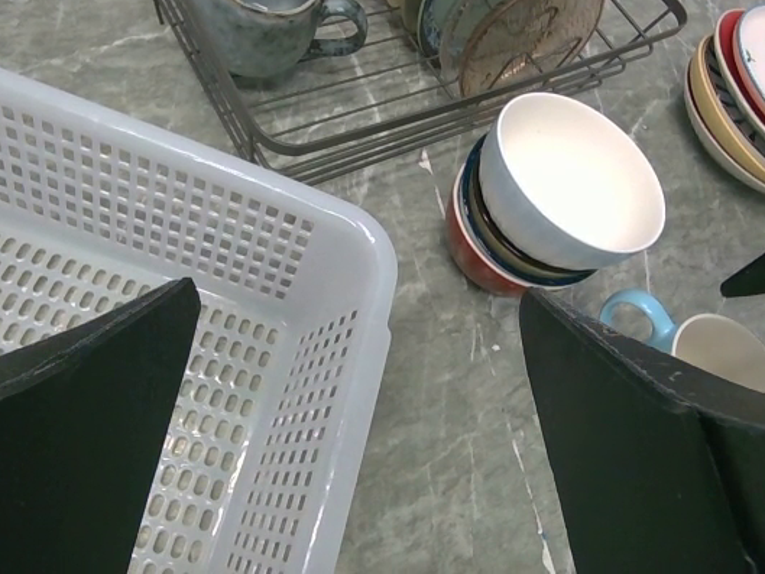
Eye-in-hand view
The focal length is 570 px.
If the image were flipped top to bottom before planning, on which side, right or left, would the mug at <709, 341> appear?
right

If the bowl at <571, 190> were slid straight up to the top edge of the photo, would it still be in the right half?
yes

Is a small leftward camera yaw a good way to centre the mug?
no

